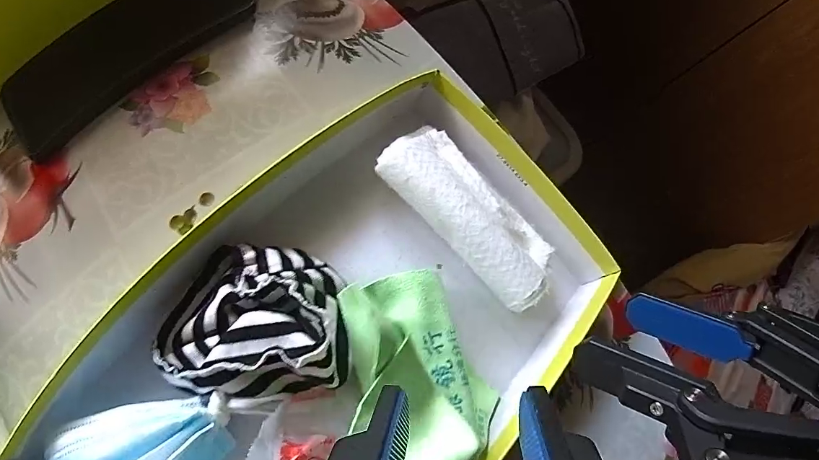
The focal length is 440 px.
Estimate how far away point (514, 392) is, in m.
0.221
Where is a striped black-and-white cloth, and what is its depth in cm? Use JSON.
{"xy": [252, 323], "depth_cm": 15.2}
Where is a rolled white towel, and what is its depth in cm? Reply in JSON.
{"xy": [462, 218], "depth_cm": 20.3}
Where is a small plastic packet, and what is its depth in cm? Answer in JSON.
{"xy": [290, 449], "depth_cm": 14.8}
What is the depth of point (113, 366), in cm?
13.9
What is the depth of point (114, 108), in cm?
16.9
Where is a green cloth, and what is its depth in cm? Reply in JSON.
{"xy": [434, 372], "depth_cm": 17.9}
